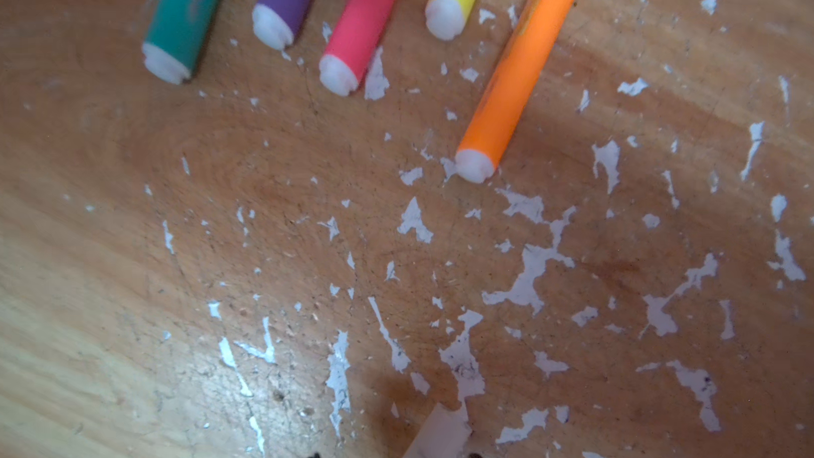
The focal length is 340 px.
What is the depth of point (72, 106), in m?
0.131
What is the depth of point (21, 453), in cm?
12.8
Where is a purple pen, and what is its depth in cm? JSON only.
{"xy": [279, 12], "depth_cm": 11.9}
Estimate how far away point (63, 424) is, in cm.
12.8
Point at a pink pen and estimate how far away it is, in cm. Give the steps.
Position in the image: (352, 44)
Edge pixels: (335, 27), (376, 45)
Apparent size = sqrt((376 - 335)^2 + (45 - 27)^2) = 45 px
Actual size: about 1.6 cm
Distance from the camera = focal length * actual size / apparent size = 340 * 1.6 / 45 = 12.1 cm
